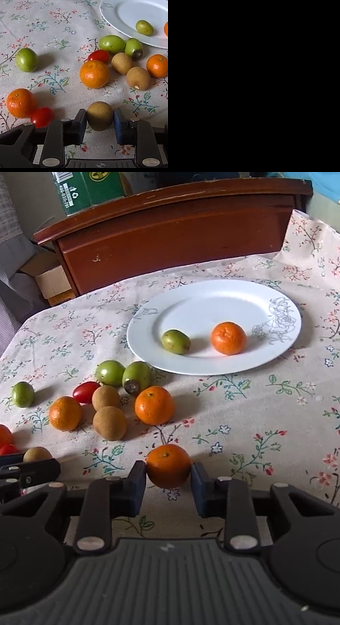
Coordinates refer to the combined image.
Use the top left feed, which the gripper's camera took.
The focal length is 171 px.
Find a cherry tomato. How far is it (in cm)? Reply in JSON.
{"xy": [41, 116], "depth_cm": 15.5}
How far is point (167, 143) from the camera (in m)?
0.086
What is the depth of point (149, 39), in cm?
26.1
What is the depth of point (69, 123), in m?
0.107
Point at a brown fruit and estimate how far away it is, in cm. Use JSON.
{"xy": [100, 116], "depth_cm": 14.1}
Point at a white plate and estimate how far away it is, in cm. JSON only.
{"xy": [123, 5], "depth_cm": 34.2}
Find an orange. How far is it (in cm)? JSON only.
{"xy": [21, 102], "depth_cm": 15.3}
